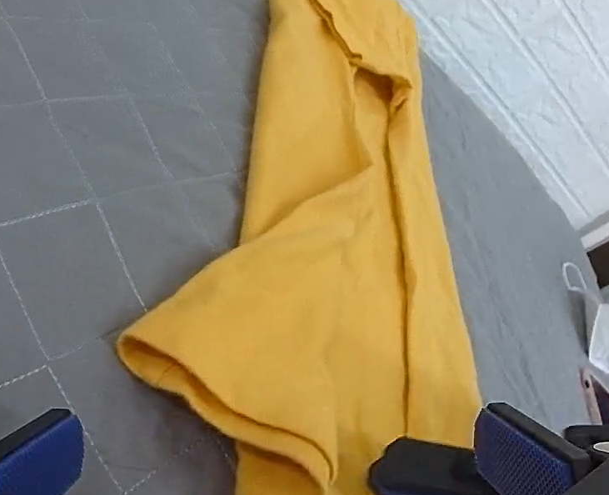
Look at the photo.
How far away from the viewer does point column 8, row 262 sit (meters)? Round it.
That's 0.18 m.
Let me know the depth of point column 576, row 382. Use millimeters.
The camera is 572 mm from point column 576, row 382.
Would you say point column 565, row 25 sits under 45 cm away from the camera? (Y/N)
N
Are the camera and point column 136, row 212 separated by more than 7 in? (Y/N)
Y
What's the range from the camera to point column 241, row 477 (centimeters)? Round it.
Its depth is about 21 cm.
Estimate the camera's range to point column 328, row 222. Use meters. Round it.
The camera is 0.33 m from point column 328, row 222.
